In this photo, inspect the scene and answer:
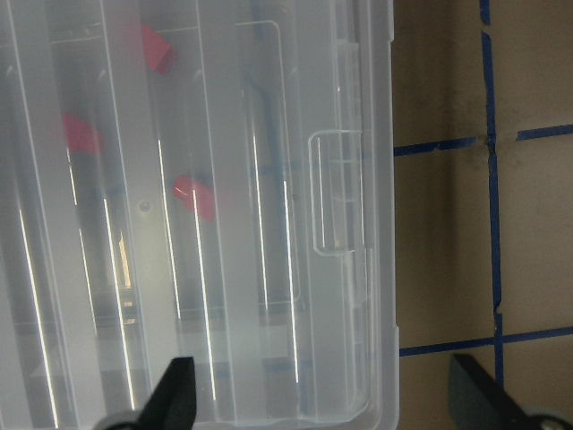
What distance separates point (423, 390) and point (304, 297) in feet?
0.95

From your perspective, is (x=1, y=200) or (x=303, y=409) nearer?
(x=1, y=200)

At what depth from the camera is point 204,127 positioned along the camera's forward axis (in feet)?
0.94

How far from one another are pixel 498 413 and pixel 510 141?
0.41 m

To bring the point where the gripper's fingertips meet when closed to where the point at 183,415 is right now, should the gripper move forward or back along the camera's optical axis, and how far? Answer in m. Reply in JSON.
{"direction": "back", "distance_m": 0.031}

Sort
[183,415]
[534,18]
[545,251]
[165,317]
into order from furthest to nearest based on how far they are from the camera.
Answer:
[545,251], [534,18], [165,317], [183,415]

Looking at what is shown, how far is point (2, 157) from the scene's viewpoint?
286 mm

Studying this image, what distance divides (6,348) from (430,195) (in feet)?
1.37

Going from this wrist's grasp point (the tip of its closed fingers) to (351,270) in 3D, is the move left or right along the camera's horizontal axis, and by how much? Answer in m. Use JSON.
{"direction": "right", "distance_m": 0.033}

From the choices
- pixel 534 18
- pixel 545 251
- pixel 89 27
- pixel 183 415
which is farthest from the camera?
pixel 545 251

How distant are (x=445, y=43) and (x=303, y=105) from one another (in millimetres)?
236

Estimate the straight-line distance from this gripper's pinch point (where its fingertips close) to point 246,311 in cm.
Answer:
15.9

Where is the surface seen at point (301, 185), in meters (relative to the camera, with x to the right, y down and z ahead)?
(0.007, -0.019, 0.296)

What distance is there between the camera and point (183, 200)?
29.6 centimetres

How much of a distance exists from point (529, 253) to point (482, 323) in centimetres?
9.8

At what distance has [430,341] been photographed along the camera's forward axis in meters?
0.49

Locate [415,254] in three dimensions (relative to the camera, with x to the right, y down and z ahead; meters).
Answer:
(0.142, 0.049, 0.475)

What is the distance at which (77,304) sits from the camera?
1.007ft

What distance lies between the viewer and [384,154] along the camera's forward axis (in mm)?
290

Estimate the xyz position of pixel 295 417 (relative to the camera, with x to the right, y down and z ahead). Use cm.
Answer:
(0.2, 16.1, 32.3)

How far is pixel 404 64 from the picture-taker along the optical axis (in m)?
0.44

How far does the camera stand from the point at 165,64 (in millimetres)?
279

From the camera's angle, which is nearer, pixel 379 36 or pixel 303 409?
pixel 379 36

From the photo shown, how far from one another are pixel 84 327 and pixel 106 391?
55 mm

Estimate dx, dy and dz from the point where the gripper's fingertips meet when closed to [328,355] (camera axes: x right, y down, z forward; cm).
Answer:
(1.7, 4.9, 15.7)

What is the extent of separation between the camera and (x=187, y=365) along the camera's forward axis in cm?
13.7

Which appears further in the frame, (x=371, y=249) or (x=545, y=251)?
(x=545, y=251)
